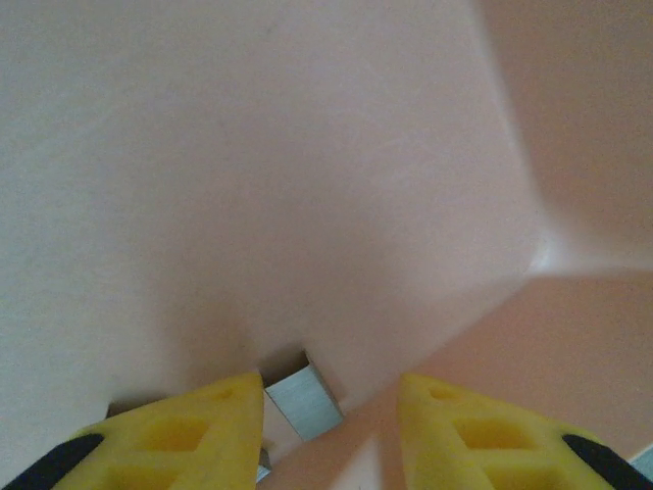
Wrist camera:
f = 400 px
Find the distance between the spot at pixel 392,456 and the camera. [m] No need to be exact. 0.10
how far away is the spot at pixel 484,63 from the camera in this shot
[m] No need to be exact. 0.08
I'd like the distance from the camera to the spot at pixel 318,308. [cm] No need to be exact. 10
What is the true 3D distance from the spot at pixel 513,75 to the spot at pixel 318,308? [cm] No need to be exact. 7
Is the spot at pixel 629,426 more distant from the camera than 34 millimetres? Yes.
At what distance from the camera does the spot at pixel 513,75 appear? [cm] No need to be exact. 8
